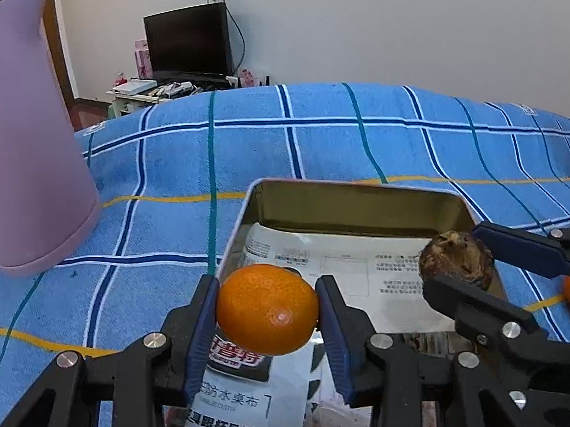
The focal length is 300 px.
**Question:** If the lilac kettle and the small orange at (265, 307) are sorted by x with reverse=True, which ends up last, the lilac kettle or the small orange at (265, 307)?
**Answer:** the lilac kettle

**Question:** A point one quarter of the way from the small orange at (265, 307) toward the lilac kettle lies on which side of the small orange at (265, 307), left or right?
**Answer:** left

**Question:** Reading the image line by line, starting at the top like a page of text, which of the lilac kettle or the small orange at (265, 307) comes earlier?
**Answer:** the lilac kettle

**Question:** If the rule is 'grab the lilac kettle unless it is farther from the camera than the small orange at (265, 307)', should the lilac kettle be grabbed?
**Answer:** no

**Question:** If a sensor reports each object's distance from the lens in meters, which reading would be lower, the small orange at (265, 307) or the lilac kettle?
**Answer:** the small orange

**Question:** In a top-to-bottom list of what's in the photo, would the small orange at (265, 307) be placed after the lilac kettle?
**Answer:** yes

